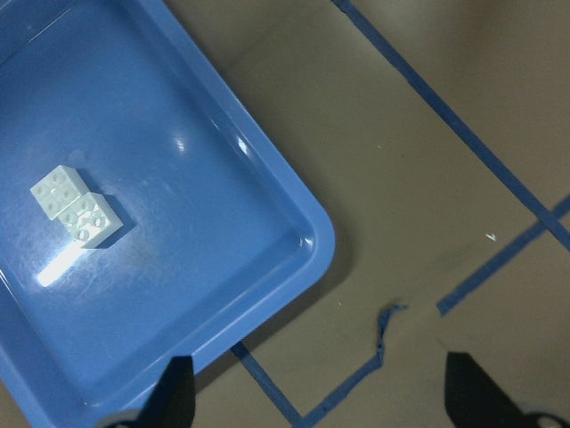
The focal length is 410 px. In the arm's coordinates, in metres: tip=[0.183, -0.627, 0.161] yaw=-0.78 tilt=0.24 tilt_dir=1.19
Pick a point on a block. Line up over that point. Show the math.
Block: at (62, 186)
Going straight down, the gripper lands at: (323, 316)
Gap right in the image ≈ -0.198 m
Gap up in the image ≈ 0.102 m
Image right, in the arm's axes = (cos(yaw), sin(yaw)) = (cos(-0.78), sin(-0.78)) = (0.711, -0.703)
Image up, in the arm's axes = (-sin(yaw), cos(yaw)) = (0.703, 0.711)
Move = gap right * image right + gap up * image up = -0.198 * (0.711, -0.703) + 0.102 * (0.703, 0.711) = (-0.069, 0.212) m
Goal = tip + move = (0.183, -0.627) + (-0.069, 0.212) = (0.114, -0.415) m
Length of the move = sqrt((-0.069)^2 + 0.212^2) = 0.223 m
Lined up to begin with (within 0.02 m)? 0.223 >= 0.02, so no
